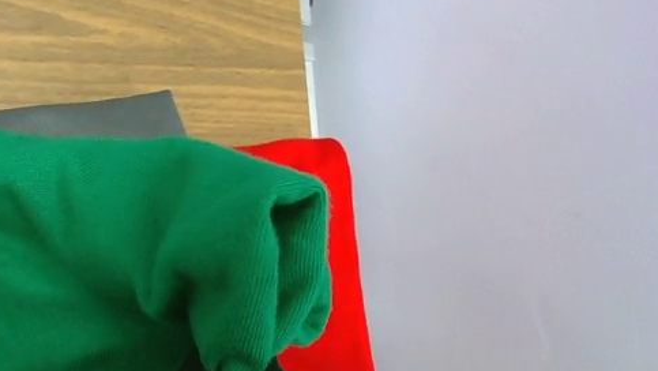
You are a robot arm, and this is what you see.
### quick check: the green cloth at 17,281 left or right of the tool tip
left

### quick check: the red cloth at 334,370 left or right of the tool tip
right

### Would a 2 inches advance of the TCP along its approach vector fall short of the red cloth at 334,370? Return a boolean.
False

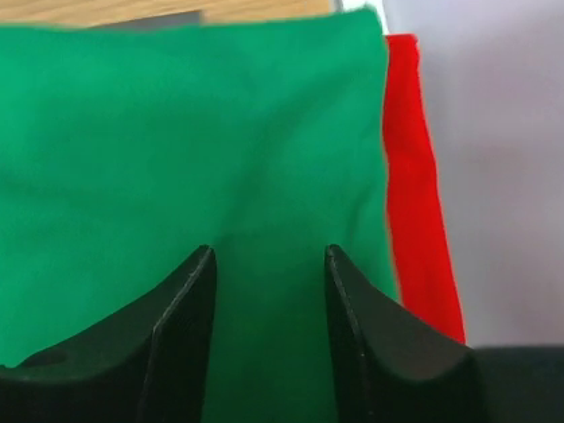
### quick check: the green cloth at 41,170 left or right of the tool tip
left

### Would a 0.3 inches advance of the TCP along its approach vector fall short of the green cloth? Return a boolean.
True

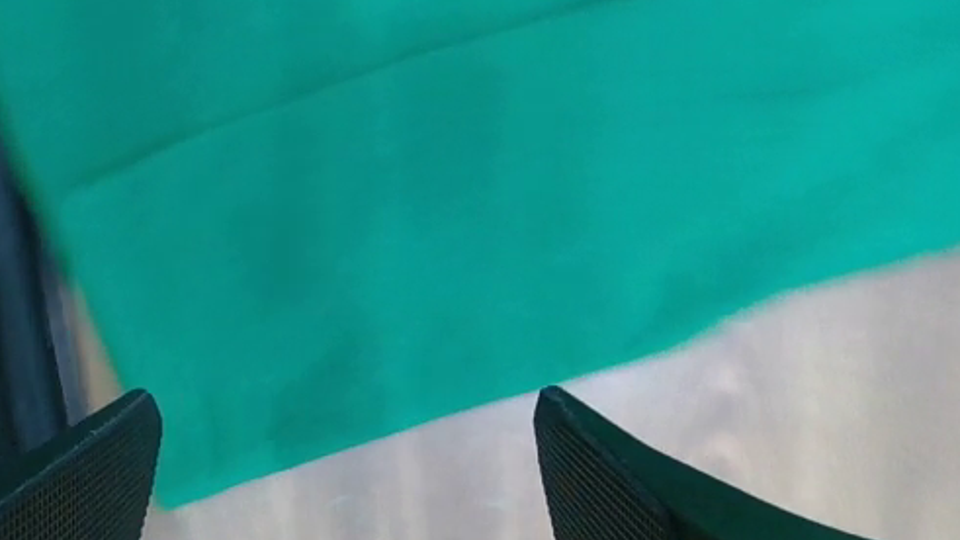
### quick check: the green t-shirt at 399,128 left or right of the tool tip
right

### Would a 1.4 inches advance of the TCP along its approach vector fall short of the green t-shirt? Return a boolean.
True

